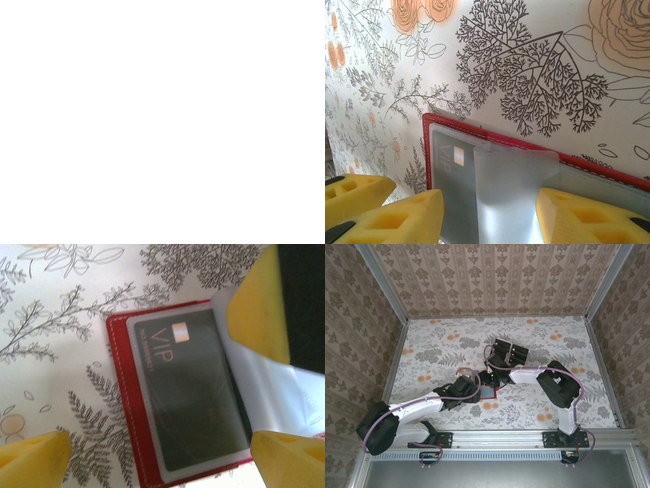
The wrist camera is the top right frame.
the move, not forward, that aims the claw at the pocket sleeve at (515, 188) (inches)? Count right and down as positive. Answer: 0.4, -0.2
